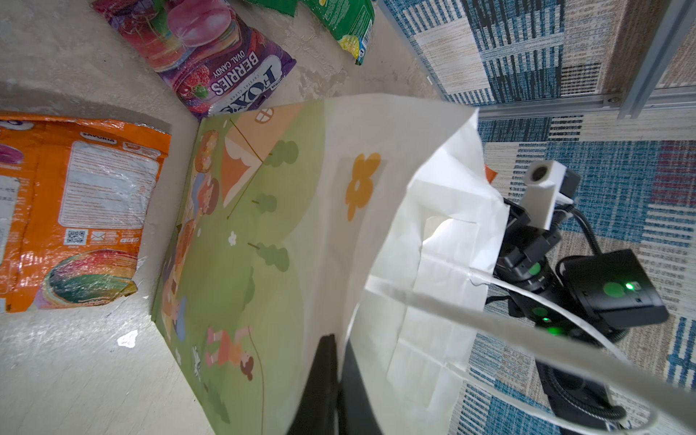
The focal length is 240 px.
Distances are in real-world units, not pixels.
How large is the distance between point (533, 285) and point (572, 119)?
0.602 meters

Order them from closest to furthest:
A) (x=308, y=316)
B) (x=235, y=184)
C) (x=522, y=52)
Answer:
(x=308, y=316), (x=235, y=184), (x=522, y=52)

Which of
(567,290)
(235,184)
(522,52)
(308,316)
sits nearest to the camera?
(308,316)

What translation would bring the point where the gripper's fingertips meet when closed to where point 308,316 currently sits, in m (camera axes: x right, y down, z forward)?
(-0.010, -0.011, 0.004)

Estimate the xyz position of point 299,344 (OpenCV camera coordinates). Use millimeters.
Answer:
(-14, 51, 98)

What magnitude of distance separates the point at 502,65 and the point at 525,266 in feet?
1.754

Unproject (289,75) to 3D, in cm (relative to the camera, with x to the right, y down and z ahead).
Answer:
(-6.1, -17.1, 33.1)

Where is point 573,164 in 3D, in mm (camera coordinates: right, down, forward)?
(610, -109, 618)

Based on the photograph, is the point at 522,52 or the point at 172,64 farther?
the point at 522,52

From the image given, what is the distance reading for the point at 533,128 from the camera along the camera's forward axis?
2.246ft

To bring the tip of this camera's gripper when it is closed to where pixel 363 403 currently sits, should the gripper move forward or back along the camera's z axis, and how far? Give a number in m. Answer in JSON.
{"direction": "back", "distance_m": 0.032}

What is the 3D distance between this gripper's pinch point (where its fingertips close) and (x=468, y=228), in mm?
169

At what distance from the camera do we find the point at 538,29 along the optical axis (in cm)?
47.2

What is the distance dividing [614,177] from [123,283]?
0.922 metres

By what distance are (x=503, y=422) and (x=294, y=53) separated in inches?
36.14

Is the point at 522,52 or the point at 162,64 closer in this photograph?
the point at 162,64

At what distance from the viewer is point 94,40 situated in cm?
20.1

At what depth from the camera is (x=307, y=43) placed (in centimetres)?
34.5

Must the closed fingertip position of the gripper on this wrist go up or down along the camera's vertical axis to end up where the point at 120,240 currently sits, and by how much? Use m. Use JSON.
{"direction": "up", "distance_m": 0.026}

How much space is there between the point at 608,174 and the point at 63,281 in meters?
0.949

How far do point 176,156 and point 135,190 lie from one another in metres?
0.055

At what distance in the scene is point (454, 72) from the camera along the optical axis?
2.106ft

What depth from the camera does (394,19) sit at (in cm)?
50.4

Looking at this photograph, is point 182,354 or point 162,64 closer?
point 182,354

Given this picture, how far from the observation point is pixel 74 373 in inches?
8.87

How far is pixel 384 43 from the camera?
0.471 m

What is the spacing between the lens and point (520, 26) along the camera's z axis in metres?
0.472
